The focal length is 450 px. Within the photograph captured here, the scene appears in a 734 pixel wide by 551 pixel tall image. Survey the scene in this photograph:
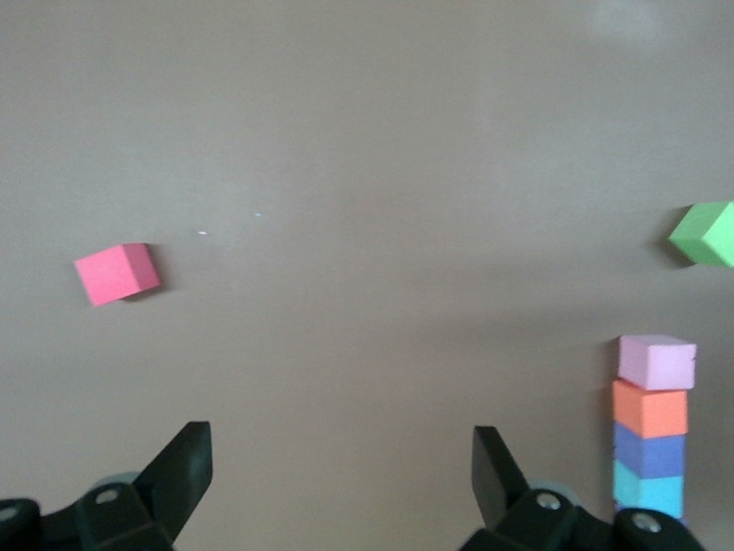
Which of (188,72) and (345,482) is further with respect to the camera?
(345,482)

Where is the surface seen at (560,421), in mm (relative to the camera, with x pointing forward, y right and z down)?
(639, 274, 204)

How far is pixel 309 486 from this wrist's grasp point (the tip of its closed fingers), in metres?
0.53

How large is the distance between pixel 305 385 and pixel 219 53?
448 millimetres

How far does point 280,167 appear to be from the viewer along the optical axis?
579mm

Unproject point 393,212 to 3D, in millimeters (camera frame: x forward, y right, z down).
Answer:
(594, 31, -90)

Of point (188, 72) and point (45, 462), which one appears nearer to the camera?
point (188, 72)

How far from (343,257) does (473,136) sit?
236 mm

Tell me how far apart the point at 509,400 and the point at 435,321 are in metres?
0.16

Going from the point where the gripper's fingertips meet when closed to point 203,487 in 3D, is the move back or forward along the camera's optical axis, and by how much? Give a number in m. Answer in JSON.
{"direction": "back", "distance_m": 0.018}

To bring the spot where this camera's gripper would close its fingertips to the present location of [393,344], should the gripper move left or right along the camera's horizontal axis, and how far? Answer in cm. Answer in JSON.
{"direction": "right", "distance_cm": 4.2}

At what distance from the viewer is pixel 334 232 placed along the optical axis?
1.944 ft

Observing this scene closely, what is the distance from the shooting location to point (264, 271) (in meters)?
0.59

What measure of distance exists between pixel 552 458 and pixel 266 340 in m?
0.45

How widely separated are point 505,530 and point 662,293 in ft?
2.17

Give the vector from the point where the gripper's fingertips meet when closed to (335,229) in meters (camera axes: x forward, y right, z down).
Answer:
(0.428, -0.036, -0.131)

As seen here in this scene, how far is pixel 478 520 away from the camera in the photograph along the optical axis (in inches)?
25.61

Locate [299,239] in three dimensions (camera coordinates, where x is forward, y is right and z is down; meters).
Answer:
(0.591, -0.094, -0.055)

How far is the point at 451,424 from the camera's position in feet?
2.07

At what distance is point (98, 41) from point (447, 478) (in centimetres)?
74.4

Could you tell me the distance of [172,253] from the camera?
0.58m

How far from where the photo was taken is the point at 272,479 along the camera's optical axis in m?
0.63

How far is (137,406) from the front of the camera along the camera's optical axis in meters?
0.61

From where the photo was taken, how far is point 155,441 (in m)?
0.61

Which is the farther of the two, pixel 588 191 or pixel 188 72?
pixel 588 191
